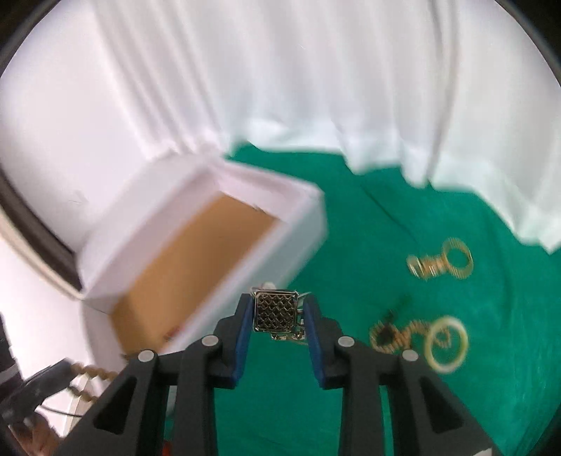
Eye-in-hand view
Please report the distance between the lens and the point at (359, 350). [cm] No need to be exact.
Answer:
7 centimeters
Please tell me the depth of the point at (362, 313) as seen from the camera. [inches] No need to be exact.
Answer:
11 inches
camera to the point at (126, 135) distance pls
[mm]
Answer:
674 millimeters
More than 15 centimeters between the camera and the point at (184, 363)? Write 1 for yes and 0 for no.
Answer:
0
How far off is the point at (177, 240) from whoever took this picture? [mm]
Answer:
429 millimeters
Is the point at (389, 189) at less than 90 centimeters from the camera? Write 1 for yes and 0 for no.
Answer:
1
